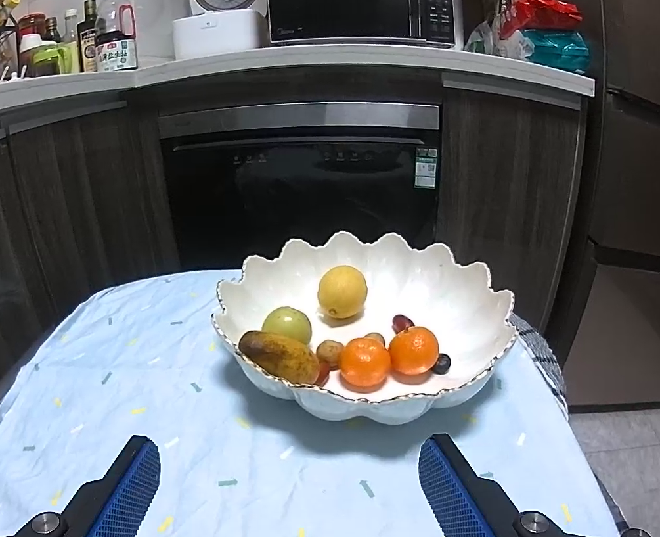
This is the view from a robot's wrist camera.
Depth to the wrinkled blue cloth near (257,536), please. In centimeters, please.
21.7 cm
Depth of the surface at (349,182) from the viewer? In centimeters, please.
82.7 cm
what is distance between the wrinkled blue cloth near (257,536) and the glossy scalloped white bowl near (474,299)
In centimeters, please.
30.8 cm
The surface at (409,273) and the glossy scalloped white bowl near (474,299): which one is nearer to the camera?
The glossy scalloped white bowl near (474,299)
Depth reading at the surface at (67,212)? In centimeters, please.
56.5 cm
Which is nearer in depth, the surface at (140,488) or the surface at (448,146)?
The surface at (140,488)
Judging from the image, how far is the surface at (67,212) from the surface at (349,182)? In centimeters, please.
54.2 cm
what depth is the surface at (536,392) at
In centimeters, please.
32.8 cm
